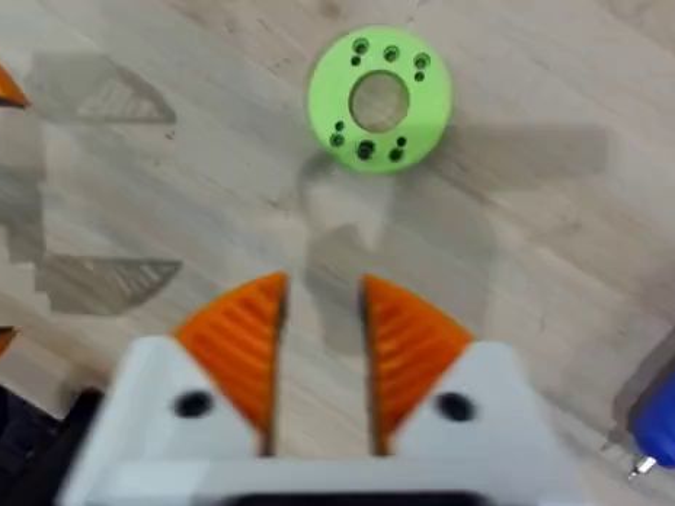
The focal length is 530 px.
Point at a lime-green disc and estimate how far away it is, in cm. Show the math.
Position in the image: (378, 50)
Opposite edges: (309, 99), (450, 99)
Apparent span = 450 - 309 = 141 px
Physical span ≈ 8.6 cm
Depth = focal length × physical span / apparent span = 530 × 8.6 / 141 = 32.3 cm
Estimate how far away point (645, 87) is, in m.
0.33
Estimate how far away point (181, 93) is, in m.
0.36
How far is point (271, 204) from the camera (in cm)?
36.7
